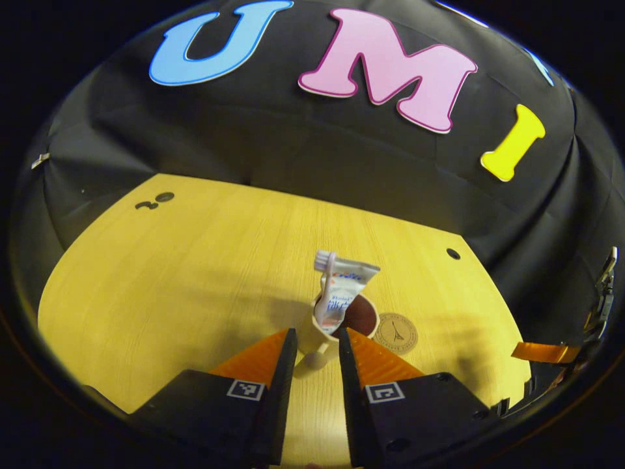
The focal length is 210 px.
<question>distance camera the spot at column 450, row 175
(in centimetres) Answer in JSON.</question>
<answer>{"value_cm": 44.3}</answer>
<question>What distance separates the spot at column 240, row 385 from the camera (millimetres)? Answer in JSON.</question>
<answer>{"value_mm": 60}</answer>
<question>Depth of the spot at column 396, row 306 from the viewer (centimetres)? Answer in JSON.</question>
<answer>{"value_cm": 32.8}</answer>
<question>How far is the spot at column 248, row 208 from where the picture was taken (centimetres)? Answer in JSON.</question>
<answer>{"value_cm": 46.5}</answer>
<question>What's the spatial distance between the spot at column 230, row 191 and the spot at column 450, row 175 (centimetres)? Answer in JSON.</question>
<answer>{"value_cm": 58.0}</answer>
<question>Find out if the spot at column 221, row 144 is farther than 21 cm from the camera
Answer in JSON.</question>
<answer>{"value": true}</answer>
